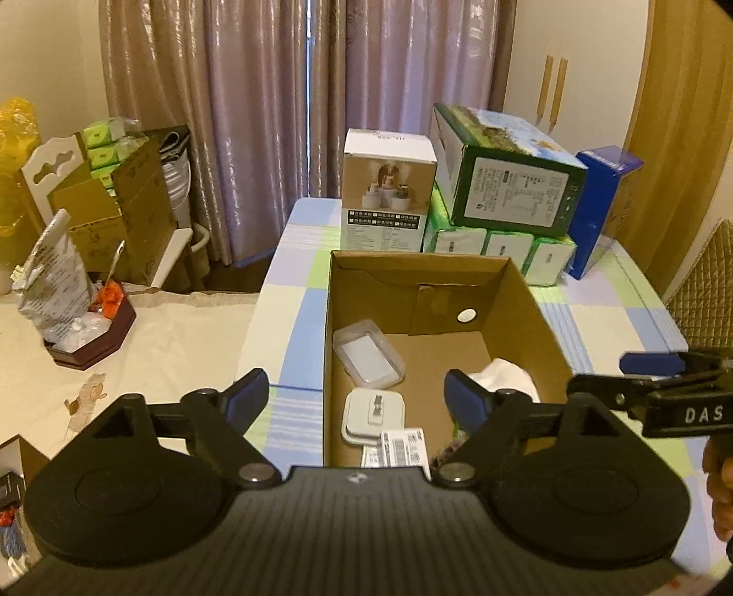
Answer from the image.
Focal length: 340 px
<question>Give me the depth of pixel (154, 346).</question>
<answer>0.736 m</answer>
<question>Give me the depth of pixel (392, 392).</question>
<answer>0.355 m</answer>
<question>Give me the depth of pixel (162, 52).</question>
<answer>1.064 m</answer>
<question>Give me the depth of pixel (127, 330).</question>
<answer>0.761 m</answer>
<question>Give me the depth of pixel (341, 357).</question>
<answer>0.397 m</answer>
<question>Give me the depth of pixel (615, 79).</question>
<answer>0.540 m</answer>
